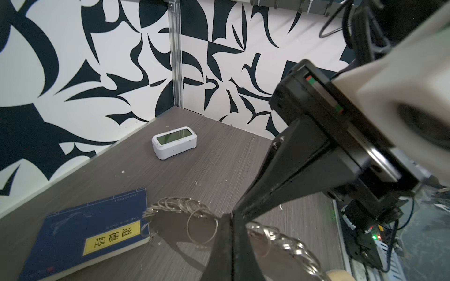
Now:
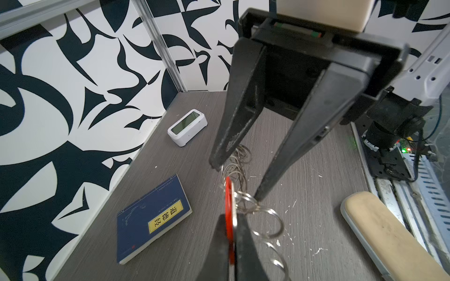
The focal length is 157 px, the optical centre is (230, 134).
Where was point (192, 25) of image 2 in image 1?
[213, 55]
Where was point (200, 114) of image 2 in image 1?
[193, 134]
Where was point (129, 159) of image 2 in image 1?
[93, 152]
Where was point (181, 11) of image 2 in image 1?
[208, 40]
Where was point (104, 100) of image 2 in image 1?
[98, 80]
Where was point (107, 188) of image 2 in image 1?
[48, 177]
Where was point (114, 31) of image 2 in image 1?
[141, 27]
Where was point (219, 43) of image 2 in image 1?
[231, 79]
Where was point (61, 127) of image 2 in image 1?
[34, 86]
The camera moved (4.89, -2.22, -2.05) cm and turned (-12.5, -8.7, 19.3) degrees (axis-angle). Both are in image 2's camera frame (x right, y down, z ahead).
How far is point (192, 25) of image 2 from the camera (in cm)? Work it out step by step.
Match in image 1: (213, 55)
Lens distortion: small, but non-square pixels can throw off triangulation
Estimated depth ≈ 62.2 cm
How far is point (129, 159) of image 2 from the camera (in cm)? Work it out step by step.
Match in image 1: (93, 152)
Lens distortion: small
With the camera's turn undone = (93, 152) rotated by (12.5, 8.7, -19.3) degrees = (139, 153)
Shift in x = 139 - 129 = 10 px
Pixels from centre = 139 - 230 = -91 px
Depth = (focal length × move right - pixels from centre × move ahead) / shift = (157 × 4.89 - (-91) × (-2.05)) / 10 = (767.73 - 186.55) / 10 = 581.18 / 10 = 58.1 cm
